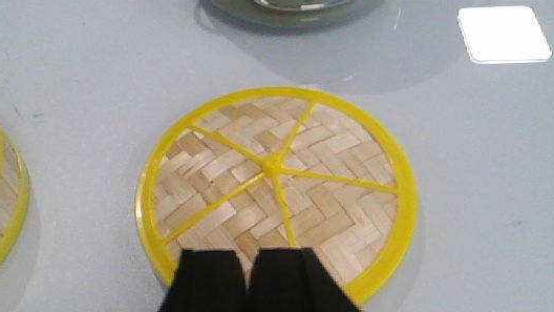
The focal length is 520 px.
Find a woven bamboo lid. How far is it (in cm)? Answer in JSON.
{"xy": [270, 166], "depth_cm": 39.9}
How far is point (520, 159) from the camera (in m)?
0.44
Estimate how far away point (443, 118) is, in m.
0.47
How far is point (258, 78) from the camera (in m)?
0.52
